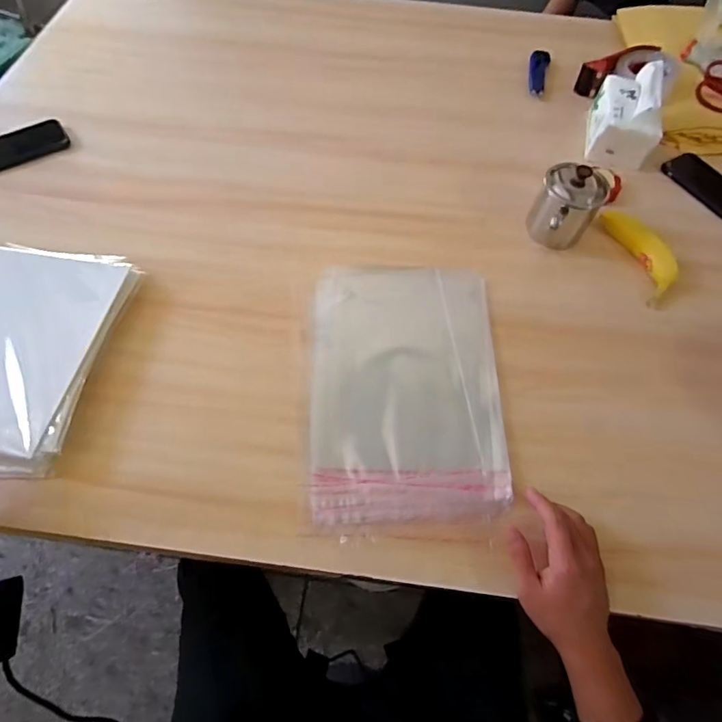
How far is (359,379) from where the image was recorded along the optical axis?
0.573m

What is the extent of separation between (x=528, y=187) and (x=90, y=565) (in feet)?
4.457

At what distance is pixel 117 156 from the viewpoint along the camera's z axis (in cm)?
79.5

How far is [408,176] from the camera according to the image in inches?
30.52

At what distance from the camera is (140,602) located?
3.876 feet

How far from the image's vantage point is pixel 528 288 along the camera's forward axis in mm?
657

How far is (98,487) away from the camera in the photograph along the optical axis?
51.2cm

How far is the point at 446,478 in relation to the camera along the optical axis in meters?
0.526

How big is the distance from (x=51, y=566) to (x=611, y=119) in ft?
5.428

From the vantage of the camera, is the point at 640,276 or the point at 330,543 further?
the point at 640,276

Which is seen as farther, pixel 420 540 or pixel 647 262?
pixel 647 262

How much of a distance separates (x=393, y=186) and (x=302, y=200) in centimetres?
15.8

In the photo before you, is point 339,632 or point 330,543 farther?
point 339,632

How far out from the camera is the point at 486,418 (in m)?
0.564

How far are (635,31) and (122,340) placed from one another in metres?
1.219

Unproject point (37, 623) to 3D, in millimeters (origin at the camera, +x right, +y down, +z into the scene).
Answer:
(-820, 666, 1171)

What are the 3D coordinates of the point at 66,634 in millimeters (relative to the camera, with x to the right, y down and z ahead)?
(-742, 690, 1162)

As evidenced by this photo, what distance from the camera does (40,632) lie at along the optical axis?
116.3 centimetres

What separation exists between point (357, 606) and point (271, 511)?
0.828 m

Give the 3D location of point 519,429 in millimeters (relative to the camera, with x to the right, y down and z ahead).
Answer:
(195, 83, 566)

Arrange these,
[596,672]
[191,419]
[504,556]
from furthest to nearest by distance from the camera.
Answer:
1. [191,419]
2. [504,556]
3. [596,672]

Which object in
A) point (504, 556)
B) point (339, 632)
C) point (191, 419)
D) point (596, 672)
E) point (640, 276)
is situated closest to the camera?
point (596, 672)

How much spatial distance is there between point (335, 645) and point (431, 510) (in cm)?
86.0
